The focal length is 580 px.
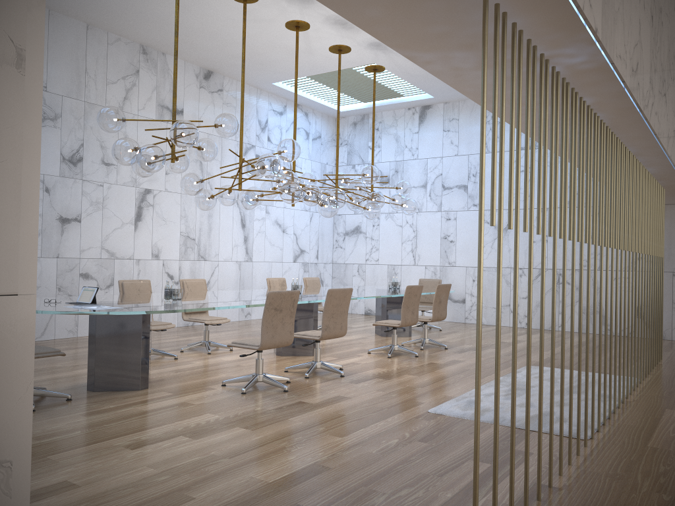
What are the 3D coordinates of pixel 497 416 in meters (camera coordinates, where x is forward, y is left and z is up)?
(2.64, -0.72, -0.74)

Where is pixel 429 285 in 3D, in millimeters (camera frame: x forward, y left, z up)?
(11721, -1844, -654)

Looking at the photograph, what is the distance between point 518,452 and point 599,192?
2.08 metres

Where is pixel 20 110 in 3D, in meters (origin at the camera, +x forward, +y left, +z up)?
(0.61, 0.33, 0.15)

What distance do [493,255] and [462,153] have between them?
2.41m

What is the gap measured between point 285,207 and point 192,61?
3852 millimetres

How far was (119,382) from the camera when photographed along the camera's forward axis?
5616mm

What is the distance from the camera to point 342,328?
6749 millimetres

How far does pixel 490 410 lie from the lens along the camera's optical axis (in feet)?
16.9

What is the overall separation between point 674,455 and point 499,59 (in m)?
2.97

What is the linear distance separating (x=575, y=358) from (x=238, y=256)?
686 cm

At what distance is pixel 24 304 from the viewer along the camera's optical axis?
62 cm

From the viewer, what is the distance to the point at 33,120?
2.04 feet

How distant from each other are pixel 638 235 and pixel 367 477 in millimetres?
4448

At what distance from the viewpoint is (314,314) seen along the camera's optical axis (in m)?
8.00

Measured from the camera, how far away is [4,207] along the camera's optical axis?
596 millimetres

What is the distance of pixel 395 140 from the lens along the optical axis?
46.2 feet

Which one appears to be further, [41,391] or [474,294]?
[474,294]

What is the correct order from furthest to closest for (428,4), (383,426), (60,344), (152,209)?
(152,209)
(60,344)
(383,426)
(428,4)

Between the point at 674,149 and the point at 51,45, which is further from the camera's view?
the point at 51,45

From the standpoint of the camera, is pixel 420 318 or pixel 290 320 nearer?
pixel 290 320

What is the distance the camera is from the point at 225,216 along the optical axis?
11895 millimetres

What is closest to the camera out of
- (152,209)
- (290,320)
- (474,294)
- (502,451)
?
(502,451)
